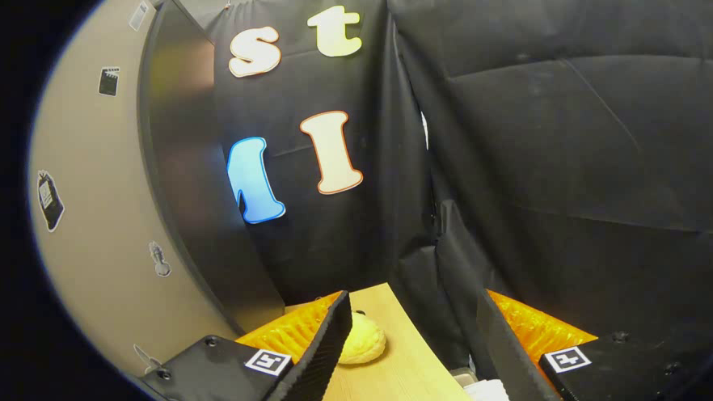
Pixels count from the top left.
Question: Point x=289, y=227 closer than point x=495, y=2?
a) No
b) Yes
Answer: a)

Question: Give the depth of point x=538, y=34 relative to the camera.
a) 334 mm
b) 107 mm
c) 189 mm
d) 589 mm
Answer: a)

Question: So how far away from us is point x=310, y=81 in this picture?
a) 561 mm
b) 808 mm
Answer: b)

